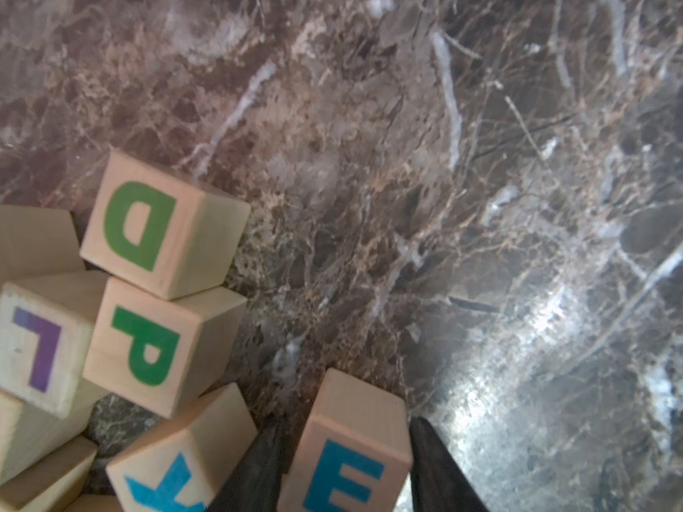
If a horizontal line sweeps up the photo from its bottom edge, which would it touch first, the green letter @ (142, 252) or the light-wood letter block @ (351, 465)? Answer: the light-wood letter block
For a vector drawn from the green letter @ (142, 252) to the light-wood letter block @ (351, 465) in image coordinates, does its horizontal component point right or left? Answer: right
Pushing the green letter @ (142, 252) rightward: does that bring it nearer the image centre? Answer: yes
